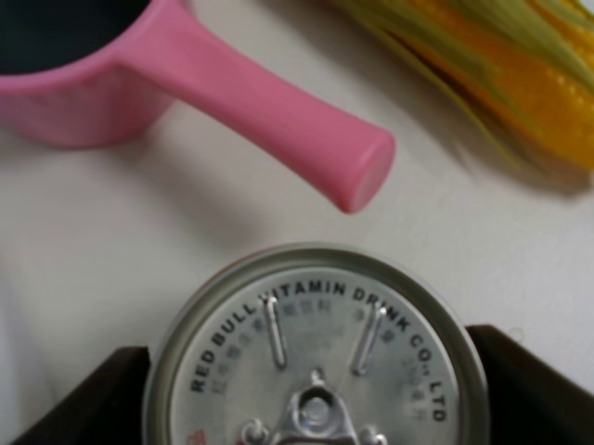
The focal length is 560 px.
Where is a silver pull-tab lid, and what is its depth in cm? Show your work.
Position in the image: (315, 361)
Endpoints: (163, 344), (472, 344)
Size in the image = 472 - 163 = 309 px
Real size ~ 5.4 cm
Distance from the camera = focal length * real size / size in the image = 560 * 5.4 / 309 = 9.8 cm
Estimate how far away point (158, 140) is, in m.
0.18
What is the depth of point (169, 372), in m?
0.10
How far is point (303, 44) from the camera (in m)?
0.19
